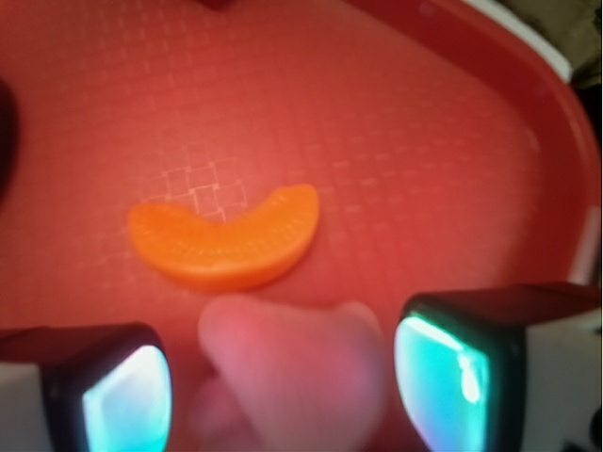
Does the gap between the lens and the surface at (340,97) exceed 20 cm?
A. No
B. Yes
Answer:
A
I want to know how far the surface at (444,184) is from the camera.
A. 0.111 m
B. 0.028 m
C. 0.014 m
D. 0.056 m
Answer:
A
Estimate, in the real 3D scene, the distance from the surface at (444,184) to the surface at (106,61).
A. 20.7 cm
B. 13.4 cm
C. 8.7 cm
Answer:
B
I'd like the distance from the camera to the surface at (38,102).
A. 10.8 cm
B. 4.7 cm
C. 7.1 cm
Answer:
A
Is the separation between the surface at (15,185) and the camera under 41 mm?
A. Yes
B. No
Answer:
B
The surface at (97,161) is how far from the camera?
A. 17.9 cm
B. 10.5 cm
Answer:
B
